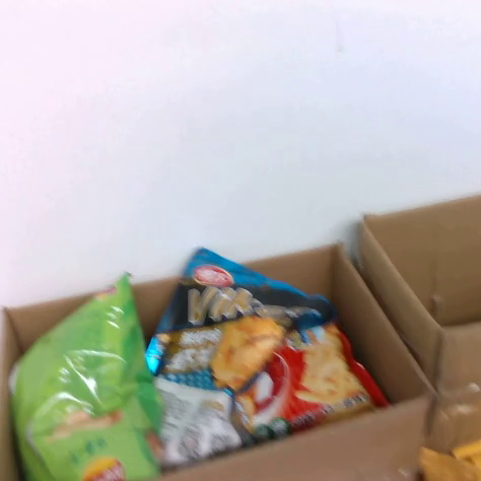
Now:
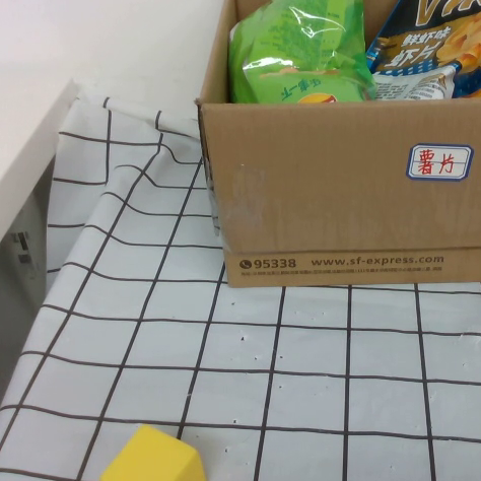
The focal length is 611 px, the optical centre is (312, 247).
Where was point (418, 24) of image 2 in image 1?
[191, 321]
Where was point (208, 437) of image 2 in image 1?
out of view
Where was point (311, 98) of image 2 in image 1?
[98, 464]
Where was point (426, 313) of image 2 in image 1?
out of view
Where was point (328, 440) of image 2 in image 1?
out of view
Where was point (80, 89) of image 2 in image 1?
out of view
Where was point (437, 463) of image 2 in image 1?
out of view
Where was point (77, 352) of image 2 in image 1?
out of view
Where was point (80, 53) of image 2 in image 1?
out of view
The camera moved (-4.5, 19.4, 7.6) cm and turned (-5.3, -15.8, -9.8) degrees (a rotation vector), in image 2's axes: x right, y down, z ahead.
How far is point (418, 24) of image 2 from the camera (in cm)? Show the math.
In image 1: (191, 321)
Lens distortion: small
With the camera's turn undone = (191, 321) rotated by (5.3, 15.8, 9.8) degrees = (355, 256)
Disparity in y = 256 - 24 = 232 px
Pixels from centre = 256 - 247 = 9 px
Depth = (focal length * move down - pixels from centre * move ahead) / disparity = (611 * 19.4 - 9 * 7.6) / 232 = (11853.4 - 68.4) / 232 = 11785 / 232 = 50.8 cm
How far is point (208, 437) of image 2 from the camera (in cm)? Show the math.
In image 1: out of view, so can't triangulate
Depth ≈ 35.2 cm
